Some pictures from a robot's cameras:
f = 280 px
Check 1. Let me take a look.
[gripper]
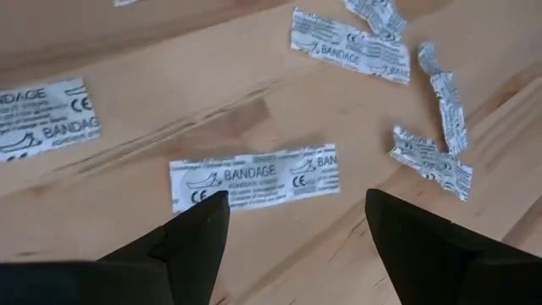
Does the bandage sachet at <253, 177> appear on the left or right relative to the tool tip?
left
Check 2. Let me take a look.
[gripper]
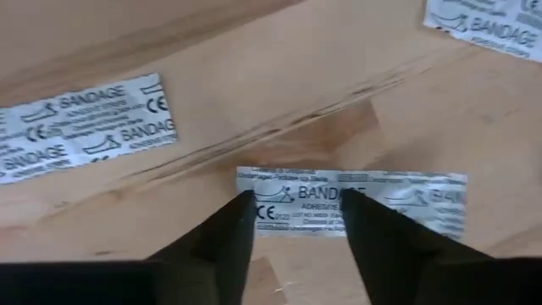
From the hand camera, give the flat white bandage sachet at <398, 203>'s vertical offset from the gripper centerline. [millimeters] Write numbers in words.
down: four millimetres
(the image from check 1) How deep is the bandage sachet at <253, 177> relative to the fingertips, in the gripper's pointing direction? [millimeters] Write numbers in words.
thirty-one millimetres
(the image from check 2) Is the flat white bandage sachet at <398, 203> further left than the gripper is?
no
